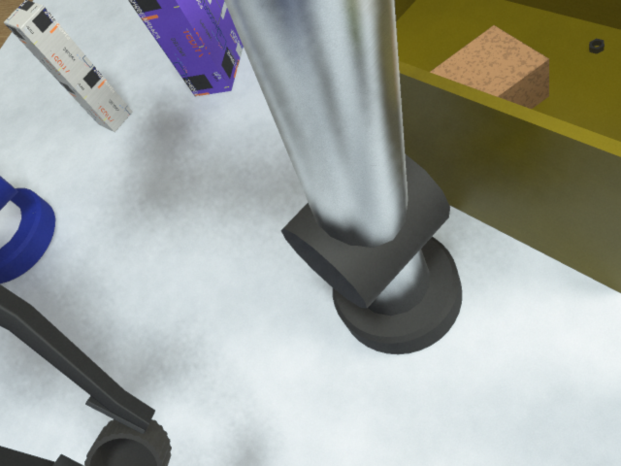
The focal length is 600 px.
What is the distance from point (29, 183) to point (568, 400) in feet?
2.315

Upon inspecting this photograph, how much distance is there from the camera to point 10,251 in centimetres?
69.4

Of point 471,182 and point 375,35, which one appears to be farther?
point 471,182

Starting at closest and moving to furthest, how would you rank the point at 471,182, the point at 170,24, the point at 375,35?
the point at 375,35
the point at 471,182
the point at 170,24

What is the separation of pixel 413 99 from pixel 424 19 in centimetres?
29.1

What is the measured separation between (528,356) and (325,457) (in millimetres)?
182

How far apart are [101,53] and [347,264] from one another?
69.3cm

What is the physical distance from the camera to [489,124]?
0.421m

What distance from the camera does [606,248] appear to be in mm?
444

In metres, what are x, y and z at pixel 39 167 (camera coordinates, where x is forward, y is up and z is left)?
(0.816, 0.092, 0.380)

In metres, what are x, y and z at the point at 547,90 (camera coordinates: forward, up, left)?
(0.588, 0.137, -0.229)

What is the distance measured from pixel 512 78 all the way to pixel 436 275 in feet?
0.663

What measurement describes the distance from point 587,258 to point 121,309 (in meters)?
0.456

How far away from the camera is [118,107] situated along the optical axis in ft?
2.586

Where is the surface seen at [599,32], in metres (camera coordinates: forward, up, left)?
(0.617, 0.202, -0.290)

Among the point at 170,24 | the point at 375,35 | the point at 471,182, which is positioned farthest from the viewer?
the point at 170,24

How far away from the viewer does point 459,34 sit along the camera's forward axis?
2.225ft

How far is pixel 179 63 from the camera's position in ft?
2.395

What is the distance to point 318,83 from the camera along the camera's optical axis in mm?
236

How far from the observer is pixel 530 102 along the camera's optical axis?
0.586 m

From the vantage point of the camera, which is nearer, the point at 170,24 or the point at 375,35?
the point at 375,35

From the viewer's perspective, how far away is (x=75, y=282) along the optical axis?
683 millimetres
